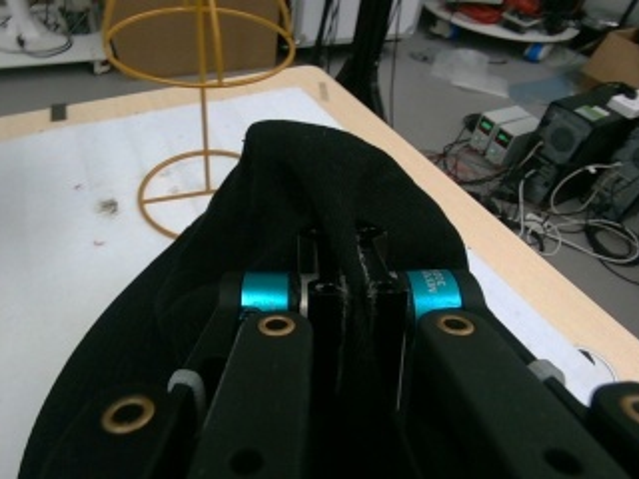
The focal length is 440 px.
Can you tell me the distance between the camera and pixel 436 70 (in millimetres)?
2390

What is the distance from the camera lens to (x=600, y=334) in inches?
17.41

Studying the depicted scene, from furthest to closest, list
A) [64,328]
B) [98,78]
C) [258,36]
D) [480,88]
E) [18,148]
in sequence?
[480,88], [258,36], [98,78], [18,148], [64,328]

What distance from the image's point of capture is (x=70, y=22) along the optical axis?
76.15 inches

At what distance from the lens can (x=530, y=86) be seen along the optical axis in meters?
2.399

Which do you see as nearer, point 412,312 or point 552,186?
point 412,312

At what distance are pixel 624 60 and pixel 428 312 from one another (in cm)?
273.0

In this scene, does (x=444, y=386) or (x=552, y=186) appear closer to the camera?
(x=444, y=386)

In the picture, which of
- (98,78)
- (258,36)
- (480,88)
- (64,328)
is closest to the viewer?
(64,328)

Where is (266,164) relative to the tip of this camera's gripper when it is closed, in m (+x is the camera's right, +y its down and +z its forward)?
(-0.022, -0.034, 0.046)

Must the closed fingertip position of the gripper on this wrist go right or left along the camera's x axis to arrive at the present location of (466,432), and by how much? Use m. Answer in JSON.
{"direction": "right", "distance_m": 0.017}

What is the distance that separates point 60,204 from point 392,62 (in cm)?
223.9

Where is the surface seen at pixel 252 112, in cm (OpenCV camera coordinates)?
(-10.0, -18.7, 63.6)

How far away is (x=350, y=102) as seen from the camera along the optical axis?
722 mm

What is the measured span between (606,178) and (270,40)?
60.78 inches

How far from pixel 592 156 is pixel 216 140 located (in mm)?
1409

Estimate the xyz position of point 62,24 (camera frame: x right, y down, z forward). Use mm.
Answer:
(-1193, -999, 1931)

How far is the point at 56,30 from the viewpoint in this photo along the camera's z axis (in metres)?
1.937

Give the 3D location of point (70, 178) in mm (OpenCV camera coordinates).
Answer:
(-290, -71, 488)

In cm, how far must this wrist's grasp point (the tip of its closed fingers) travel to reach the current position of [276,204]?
5.1

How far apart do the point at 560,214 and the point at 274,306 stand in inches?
70.01

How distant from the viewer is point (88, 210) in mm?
456

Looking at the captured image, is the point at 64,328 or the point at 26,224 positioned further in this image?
the point at 26,224

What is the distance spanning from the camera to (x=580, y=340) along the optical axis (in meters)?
0.432

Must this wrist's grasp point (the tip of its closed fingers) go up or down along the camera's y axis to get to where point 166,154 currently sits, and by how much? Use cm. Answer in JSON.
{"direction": "up", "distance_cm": 11.4}

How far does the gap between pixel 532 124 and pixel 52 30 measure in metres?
2.150

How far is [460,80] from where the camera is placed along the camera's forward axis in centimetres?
233.4
